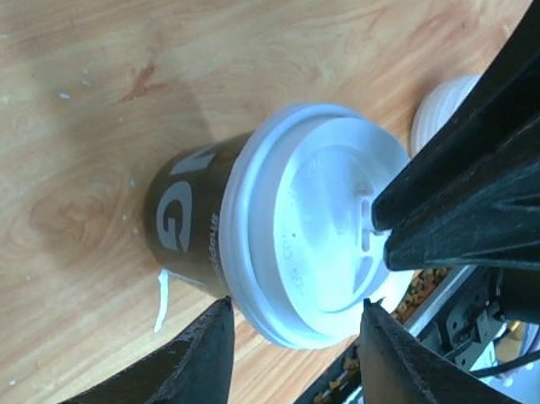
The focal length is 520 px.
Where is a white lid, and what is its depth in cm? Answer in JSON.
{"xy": [319, 162], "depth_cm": 16.9}
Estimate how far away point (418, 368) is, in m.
0.096
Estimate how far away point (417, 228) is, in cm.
15.2
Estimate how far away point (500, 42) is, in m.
0.457
